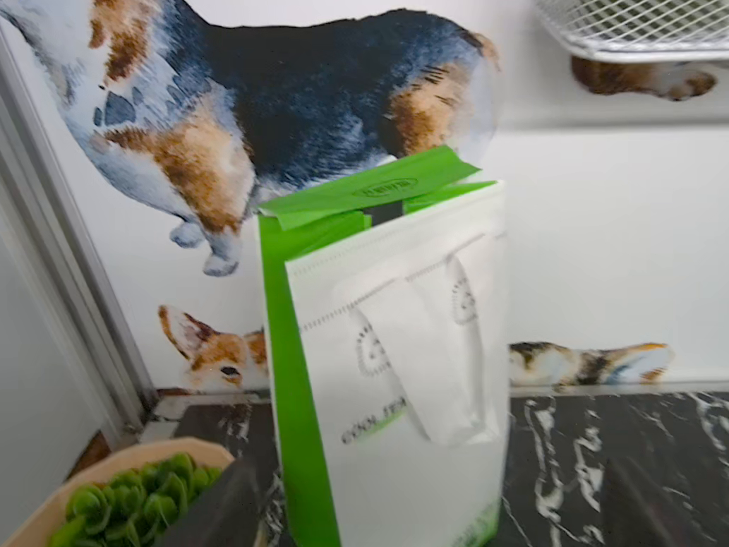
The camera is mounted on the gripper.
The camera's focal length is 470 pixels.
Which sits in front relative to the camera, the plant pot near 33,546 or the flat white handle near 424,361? the flat white handle
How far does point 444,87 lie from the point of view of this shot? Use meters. about 0.327 meters
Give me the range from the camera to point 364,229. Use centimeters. about 20.6 centimeters
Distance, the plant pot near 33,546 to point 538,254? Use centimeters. about 36.9 centimeters
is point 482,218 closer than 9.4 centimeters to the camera no
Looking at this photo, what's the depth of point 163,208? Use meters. about 0.414 meters
